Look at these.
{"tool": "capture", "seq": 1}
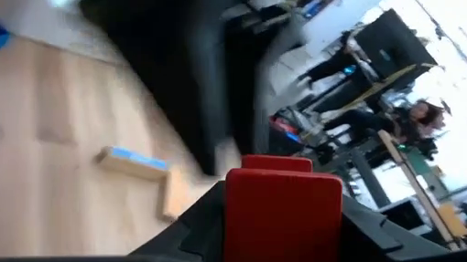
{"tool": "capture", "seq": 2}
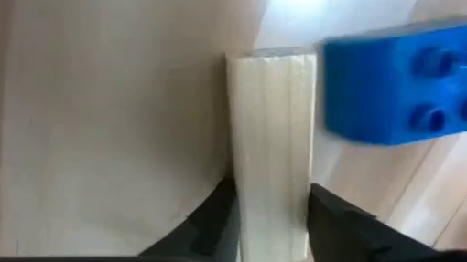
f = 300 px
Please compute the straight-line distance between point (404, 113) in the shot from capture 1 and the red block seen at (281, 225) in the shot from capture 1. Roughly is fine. 3.8 meters
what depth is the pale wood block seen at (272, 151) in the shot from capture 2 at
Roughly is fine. 0.1 meters
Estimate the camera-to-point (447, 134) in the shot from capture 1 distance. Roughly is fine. 3.5 meters
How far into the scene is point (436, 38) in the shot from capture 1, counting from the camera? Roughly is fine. 3.7 meters
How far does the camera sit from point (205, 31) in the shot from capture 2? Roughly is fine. 0.1 meters
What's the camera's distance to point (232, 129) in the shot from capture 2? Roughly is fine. 0.1 meters
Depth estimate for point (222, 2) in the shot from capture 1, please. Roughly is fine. 0.1 meters
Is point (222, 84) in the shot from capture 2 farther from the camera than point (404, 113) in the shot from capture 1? no
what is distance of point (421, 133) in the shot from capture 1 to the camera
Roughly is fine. 3.2 meters
